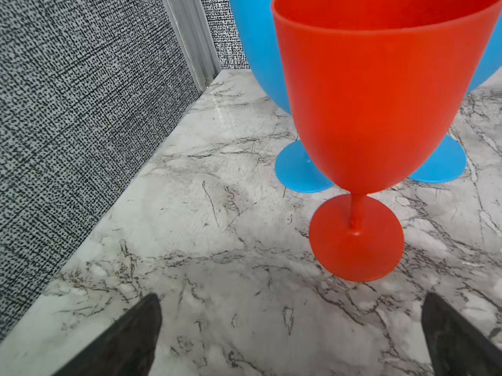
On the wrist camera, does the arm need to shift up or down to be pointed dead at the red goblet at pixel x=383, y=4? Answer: Up
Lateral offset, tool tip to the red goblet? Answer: Right: 4.9 centimetres
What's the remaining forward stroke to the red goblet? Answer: 8.4 centimetres
